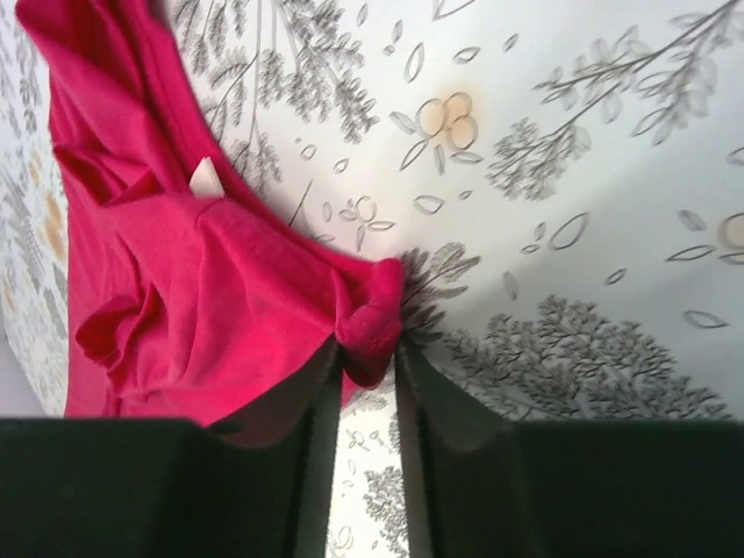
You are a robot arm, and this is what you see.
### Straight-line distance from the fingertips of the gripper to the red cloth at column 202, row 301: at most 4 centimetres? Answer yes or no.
no

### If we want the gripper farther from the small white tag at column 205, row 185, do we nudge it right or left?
right

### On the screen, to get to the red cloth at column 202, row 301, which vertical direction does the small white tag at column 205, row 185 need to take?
down

